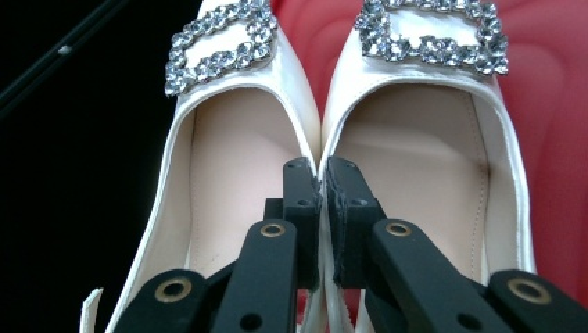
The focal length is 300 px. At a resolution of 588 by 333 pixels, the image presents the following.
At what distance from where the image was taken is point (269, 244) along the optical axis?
67 mm

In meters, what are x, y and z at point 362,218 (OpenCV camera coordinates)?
(0.018, 0.013, 0.077)

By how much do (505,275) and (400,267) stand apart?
0.021 metres

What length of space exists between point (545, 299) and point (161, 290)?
0.070 meters

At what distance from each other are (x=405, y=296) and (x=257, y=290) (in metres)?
0.027

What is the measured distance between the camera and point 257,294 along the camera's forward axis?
0.053 meters

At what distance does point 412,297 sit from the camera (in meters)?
0.053

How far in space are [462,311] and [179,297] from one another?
0.049m

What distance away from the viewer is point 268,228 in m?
0.073

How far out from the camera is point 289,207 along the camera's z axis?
79 mm

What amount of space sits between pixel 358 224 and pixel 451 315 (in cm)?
3.2

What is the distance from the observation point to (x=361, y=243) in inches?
3.12

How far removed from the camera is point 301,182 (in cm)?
9.1

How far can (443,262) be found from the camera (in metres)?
0.060

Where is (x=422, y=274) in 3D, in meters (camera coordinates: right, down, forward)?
(0.025, 0.021, 0.057)

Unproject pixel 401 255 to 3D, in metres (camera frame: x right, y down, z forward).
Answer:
(0.022, 0.019, 0.062)

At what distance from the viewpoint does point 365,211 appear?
0.077 m
